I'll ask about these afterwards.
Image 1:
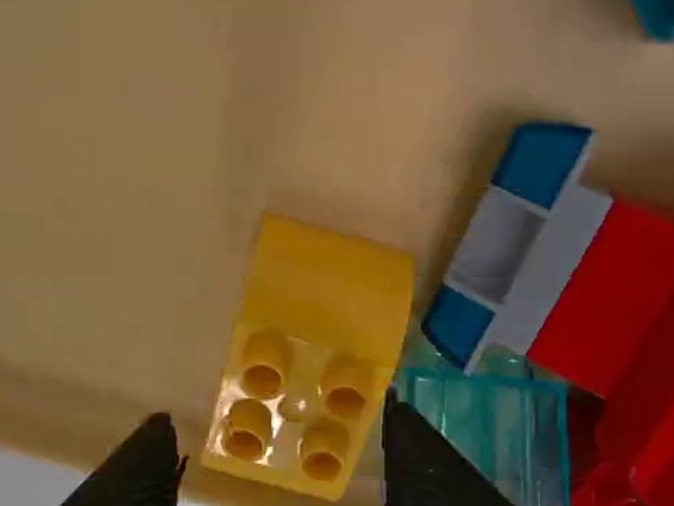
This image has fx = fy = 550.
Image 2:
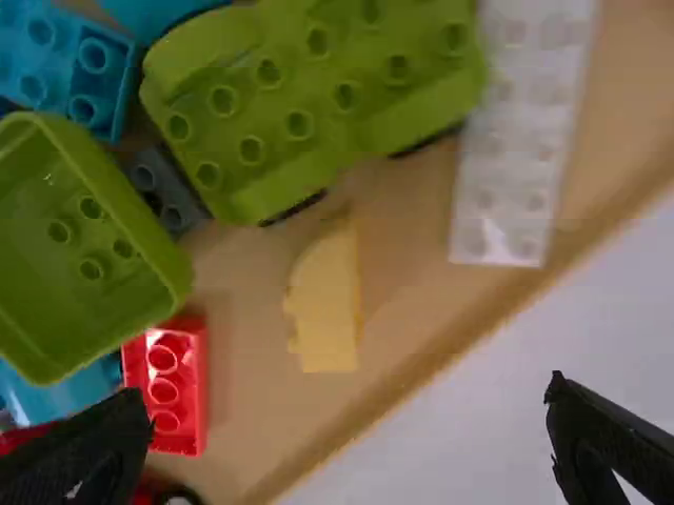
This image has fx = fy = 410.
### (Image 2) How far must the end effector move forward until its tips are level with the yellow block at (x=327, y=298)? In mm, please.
46

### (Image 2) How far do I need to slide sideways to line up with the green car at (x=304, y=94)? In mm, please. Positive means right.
-13

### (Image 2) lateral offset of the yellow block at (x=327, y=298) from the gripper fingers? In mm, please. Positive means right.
-6

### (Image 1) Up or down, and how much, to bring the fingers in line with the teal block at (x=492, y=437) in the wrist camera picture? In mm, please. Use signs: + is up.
-15

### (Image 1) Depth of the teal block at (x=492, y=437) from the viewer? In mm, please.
114

